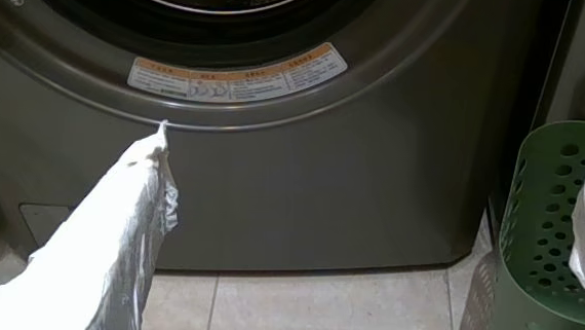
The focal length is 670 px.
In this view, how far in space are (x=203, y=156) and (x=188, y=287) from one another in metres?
0.25

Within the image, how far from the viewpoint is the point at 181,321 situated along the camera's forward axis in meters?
0.94

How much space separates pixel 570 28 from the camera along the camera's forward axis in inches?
27.46

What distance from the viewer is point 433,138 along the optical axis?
2.594 feet

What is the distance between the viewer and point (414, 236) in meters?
0.92

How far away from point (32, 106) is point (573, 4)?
590mm

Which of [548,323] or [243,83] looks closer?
[548,323]

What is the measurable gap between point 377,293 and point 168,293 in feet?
0.99

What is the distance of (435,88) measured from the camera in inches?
29.09

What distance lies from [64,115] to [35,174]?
118 mm

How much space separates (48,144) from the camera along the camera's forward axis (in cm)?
81.0

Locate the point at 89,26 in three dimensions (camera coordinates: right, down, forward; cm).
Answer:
(-21.7, -14.7, 73.9)

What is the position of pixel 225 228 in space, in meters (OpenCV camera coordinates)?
(-0.091, 0.087, 0.908)

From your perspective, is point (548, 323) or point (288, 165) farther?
point (288, 165)

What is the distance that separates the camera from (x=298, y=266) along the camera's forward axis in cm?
96.2

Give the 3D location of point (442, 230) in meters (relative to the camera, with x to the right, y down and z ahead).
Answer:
(0.206, 0.091, 0.915)

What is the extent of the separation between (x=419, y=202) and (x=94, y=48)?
0.43m

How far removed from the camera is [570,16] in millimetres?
693

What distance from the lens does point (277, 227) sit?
0.90 m

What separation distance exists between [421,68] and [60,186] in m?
0.47
